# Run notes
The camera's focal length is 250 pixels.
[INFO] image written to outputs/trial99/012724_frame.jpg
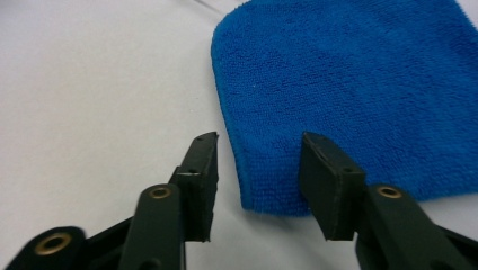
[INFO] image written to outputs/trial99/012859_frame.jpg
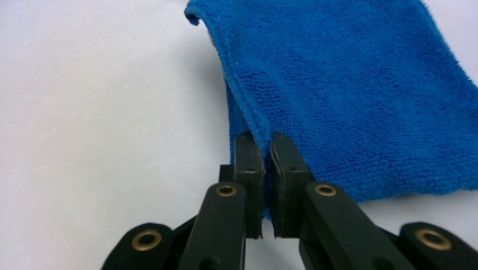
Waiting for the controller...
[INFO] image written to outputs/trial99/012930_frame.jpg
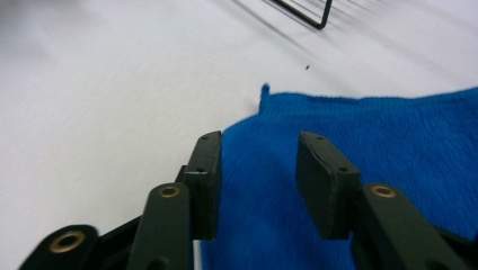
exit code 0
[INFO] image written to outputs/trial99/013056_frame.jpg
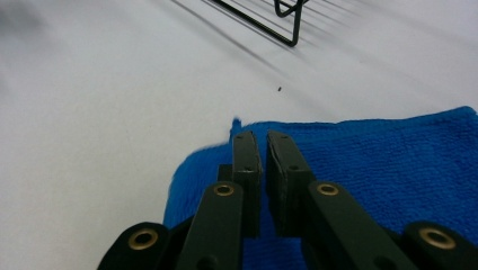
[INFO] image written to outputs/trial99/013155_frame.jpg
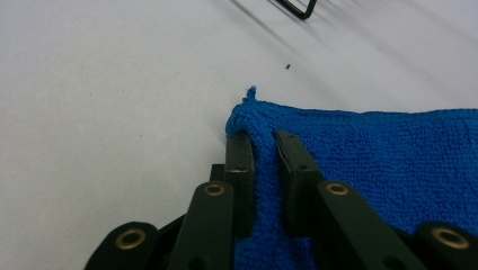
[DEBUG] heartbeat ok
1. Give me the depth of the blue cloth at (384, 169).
Roughly 10.1 cm.
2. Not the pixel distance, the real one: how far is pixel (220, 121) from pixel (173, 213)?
It's about 4.9 cm.
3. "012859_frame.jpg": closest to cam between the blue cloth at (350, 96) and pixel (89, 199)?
The closer one is pixel (89, 199).
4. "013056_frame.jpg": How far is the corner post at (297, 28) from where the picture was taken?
It's 17.6 cm away.
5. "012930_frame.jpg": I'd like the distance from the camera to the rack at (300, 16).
Estimated at 21.3 cm.
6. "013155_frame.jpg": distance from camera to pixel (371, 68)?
Close to 15.3 cm.
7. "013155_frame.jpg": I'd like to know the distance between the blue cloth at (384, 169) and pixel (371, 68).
Around 8.0 cm, point to point.
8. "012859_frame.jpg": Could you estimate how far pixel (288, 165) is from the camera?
The camera is 8.0 cm from pixel (288, 165).
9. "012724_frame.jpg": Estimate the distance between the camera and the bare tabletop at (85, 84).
Around 17.7 cm.
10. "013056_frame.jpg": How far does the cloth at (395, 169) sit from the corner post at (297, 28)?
Looks like 11.6 cm.
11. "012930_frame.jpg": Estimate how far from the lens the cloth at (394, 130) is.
Depth: 15.1 cm.
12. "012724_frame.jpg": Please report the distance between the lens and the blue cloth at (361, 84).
It's roughly 14.3 cm from the lens.
